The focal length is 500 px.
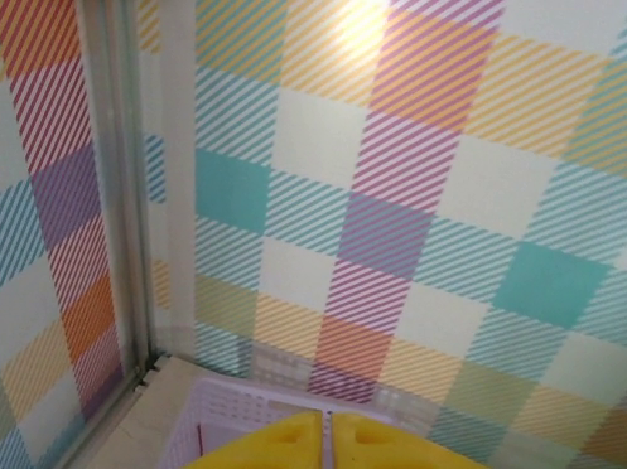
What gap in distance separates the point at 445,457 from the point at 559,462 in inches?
26.32

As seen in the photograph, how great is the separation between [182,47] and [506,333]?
449 mm

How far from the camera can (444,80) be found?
426 millimetres

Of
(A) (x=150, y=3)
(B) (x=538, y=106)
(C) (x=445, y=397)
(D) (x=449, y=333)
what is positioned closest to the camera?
(B) (x=538, y=106)

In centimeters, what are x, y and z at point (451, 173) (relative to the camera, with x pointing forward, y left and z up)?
(46.6, -13.0, 5.7)

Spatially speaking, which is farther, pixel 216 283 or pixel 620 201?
pixel 216 283

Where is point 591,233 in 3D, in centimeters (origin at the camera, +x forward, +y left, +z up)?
(45.4, -25.9, 0.1)

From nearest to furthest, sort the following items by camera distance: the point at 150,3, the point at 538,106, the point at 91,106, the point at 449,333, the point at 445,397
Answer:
1. the point at 538,106
2. the point at 150,3
3. the point at 91,106
4. the point at 449,333
5. the point at 445,397

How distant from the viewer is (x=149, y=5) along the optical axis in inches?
18.61

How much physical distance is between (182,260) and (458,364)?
366 millimetres

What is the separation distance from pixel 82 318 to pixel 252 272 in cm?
21.0

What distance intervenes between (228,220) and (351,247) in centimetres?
14.6

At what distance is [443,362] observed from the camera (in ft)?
1.929

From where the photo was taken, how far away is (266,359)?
681mm

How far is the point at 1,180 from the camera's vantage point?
1.390 ft

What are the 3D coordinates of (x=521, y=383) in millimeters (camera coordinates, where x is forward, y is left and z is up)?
(569, -245, -176)

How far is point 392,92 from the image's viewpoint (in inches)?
17.51

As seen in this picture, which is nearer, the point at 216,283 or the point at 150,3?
the point at 150,3

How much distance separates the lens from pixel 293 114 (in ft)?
1.589

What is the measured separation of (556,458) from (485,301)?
26.2 centimetres

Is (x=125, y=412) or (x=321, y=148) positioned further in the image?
(x=125, y=412)

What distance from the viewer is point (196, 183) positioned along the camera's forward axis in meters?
0.563

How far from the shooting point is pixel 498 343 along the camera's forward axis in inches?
21.61
